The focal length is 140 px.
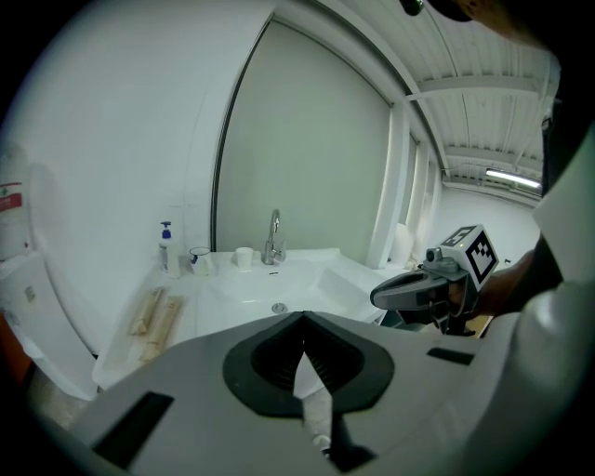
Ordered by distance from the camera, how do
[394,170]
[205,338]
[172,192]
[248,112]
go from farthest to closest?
1. [394,170]
2. [248,112]
3. [172,192]
4. [205,338]

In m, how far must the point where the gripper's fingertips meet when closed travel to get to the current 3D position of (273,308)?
0.516

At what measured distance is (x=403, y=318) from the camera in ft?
0.613

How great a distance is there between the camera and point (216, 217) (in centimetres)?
65.6

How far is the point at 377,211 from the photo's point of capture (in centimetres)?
145.1

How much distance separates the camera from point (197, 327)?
26.1 cm

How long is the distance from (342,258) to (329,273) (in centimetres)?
22.1

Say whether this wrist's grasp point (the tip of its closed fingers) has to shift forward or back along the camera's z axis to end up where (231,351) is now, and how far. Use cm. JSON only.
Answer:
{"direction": "back", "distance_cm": 5.7}

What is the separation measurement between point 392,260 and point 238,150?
2612 millimetres

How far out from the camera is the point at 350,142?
99.0cm

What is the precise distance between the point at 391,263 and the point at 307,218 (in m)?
1.853

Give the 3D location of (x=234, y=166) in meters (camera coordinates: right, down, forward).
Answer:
(-0.336, -0.377, 0.636)

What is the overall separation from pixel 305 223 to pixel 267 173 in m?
0.412

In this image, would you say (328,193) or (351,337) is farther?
(328,193)

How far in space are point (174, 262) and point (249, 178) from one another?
0.535 metres

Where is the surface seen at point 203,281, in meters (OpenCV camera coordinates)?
(-0.350, 0.149, 0.438)

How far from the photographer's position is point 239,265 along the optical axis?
55.0 centimetres

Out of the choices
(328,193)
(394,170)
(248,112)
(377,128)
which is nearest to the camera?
(248,112)

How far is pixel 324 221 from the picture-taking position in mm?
1054

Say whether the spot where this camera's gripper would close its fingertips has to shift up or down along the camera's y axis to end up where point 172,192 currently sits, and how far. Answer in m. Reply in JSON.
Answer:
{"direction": "up", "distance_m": 0.233}

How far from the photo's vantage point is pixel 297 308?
0.576 meters

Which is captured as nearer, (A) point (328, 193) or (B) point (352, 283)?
(B) point (352, 283)

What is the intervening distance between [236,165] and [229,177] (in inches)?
2.94

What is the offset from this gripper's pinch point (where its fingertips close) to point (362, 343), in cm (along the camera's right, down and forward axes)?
(2.4, 0.1, -5.0)

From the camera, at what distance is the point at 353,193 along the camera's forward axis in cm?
115.6

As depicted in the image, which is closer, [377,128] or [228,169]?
[228,169]

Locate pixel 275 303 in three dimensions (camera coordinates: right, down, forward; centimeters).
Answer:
(-10.8, 28.0, 58.2)
